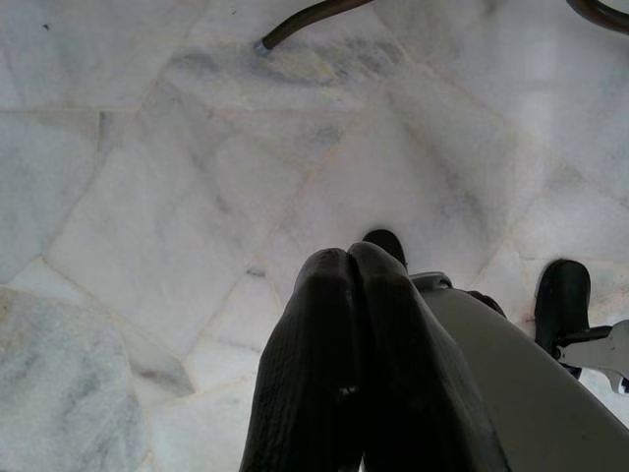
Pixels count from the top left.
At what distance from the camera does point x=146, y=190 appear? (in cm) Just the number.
67.1
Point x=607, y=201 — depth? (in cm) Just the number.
60.2
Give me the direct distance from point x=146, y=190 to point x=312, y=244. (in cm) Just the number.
29.5
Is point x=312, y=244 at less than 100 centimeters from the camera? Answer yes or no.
Yes
